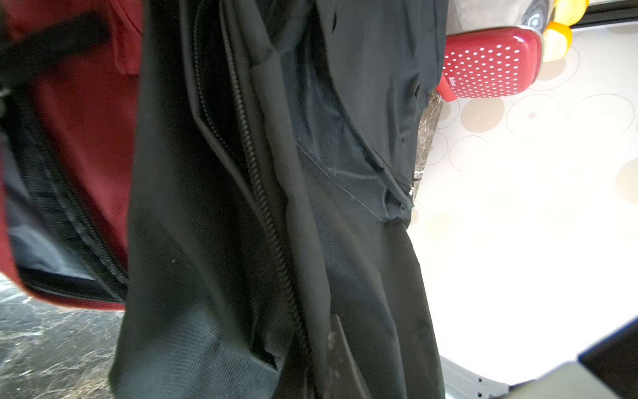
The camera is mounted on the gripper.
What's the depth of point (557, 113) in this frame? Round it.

~57 centimeters.

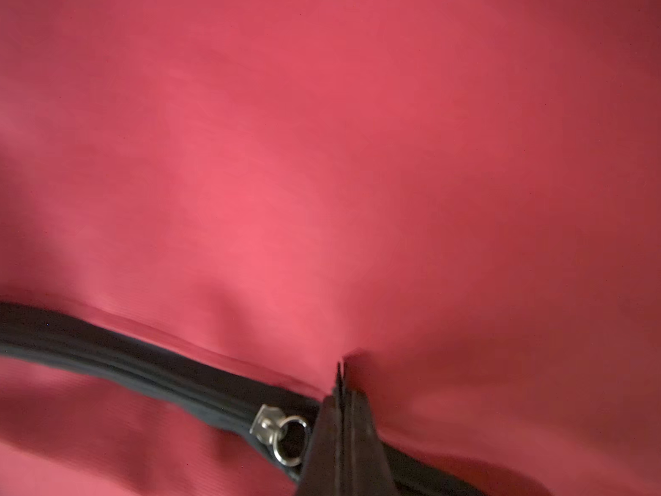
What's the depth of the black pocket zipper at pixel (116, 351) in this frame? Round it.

~9 centimeters.

